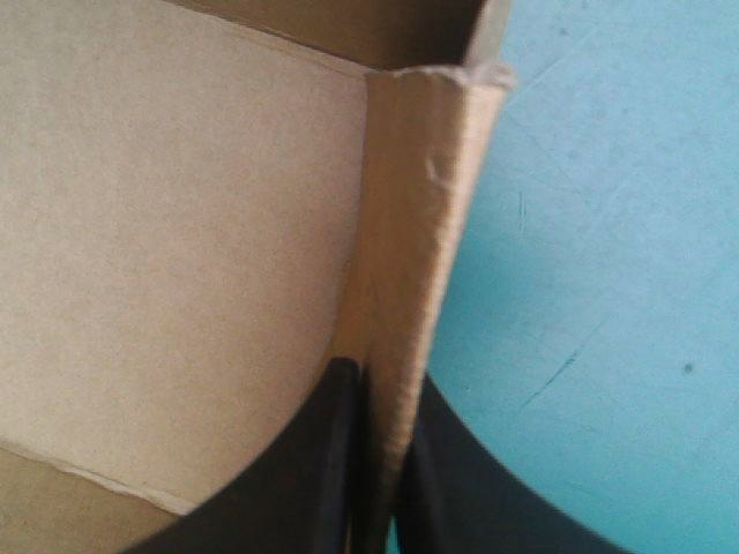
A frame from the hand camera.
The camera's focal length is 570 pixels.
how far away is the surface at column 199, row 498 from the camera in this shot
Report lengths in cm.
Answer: ~21.1cm
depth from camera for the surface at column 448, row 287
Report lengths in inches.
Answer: ~7.5in
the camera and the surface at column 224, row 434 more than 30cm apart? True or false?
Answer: False
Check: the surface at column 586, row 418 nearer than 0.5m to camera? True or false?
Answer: True
